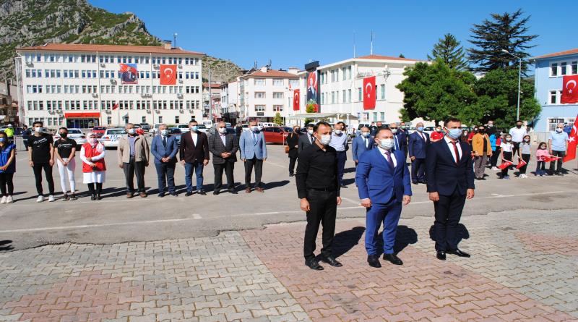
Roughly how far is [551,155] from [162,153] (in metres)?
13.4

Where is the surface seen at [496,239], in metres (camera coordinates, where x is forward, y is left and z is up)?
(7.76, -3.39, -1.27)

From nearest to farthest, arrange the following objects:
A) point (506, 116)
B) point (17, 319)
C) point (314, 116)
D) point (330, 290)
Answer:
point (17, 319)
point (330, 290)
point (506, 116)
point (314, 116)

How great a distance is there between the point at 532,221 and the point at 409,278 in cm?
476

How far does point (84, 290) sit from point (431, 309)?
149 inches

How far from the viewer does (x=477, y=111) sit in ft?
143

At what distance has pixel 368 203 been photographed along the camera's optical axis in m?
6.06

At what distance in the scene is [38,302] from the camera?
16.4 ft

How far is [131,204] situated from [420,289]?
294 inches

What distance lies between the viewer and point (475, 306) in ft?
16.1

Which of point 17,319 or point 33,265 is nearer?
point 17,319

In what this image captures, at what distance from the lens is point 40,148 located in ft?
36.6

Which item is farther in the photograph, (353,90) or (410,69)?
(353,90)

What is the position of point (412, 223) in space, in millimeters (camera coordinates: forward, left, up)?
(8922, -2312, -1180)

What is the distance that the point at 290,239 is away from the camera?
25.2 feet

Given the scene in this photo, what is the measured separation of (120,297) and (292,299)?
1.87 metres

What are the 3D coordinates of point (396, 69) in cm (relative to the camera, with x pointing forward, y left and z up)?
(6334, -1430, 1213)

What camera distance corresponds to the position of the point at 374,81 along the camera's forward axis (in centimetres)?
5888

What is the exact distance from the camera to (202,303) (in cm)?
498

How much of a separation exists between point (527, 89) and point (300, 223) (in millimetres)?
45848

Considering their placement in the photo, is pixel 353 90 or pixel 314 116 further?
pixel 353 90

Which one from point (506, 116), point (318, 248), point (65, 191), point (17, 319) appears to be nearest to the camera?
point (17, 319)

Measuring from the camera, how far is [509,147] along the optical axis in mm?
16500
